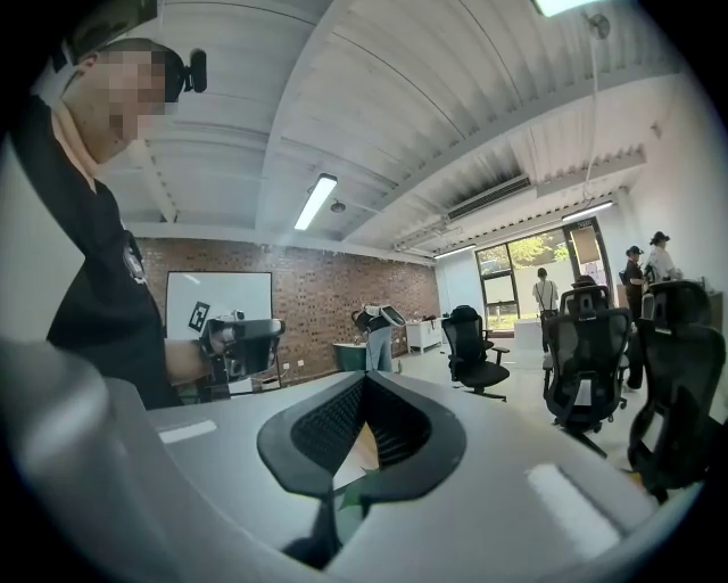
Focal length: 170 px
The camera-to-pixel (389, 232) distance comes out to 3.77 metres.
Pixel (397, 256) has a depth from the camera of 4.65 metres.
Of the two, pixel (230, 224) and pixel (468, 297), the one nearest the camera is pixel (230, 224).
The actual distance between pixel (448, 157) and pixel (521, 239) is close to 3.83 metres.
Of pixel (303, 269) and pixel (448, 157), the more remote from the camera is pixel (303, 269).
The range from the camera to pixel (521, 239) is 3.60 metres.
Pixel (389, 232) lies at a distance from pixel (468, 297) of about 3.11 metres.
